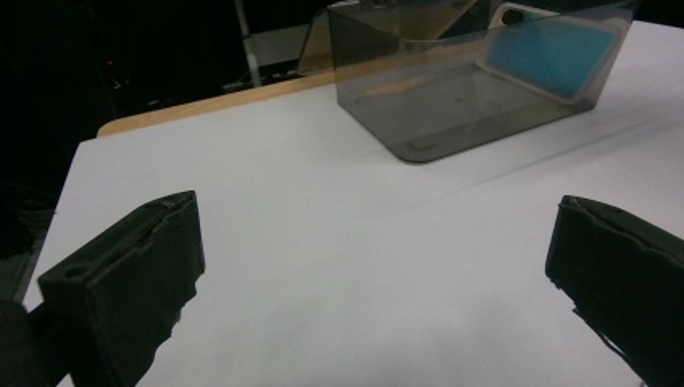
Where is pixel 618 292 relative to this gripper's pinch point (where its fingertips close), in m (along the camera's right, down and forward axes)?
(0.046, 0.012, -0.044)

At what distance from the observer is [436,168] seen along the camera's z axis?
11.25 inches

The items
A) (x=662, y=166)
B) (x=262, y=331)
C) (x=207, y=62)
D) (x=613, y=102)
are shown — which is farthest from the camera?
(x=207, y=62)

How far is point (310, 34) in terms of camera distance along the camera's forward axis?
15.78 inches

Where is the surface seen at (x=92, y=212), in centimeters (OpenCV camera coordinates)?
(-19.8, 1.4, 27.6)

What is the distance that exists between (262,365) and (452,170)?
19.9cm

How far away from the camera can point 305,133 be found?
349 millimetres

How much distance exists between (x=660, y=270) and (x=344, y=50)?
0.312m

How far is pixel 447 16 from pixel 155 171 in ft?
1.197

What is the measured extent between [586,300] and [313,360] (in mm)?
128

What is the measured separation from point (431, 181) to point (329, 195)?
8.0cm

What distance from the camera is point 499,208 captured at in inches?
9.58

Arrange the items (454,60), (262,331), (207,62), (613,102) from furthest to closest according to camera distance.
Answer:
1. (207,62)
2. (613,102)
3. (454,60)
4. (262,331)

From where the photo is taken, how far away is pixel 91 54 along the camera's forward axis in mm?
1190

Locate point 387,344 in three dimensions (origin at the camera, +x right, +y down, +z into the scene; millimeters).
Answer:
(23, 75, 174)

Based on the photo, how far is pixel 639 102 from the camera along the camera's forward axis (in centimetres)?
34.9

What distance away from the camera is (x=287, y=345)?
0.177 meters

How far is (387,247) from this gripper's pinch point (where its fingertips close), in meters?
0.115

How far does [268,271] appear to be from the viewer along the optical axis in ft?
0.707

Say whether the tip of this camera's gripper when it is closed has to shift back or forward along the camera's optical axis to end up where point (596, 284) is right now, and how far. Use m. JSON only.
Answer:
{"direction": "back", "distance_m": 0.038}

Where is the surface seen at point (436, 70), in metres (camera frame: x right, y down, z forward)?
(0.066, -0.087, 0.244)

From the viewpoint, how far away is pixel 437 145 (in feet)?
0.936

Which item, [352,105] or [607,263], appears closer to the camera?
[607,263]

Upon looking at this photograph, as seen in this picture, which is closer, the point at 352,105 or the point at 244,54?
the point at 352,105

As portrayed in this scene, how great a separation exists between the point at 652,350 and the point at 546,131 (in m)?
0.299

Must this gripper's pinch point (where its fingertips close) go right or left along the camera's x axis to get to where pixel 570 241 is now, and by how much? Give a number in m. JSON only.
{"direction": "right", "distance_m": 0.044}

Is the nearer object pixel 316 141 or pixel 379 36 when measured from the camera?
pixel 379 36
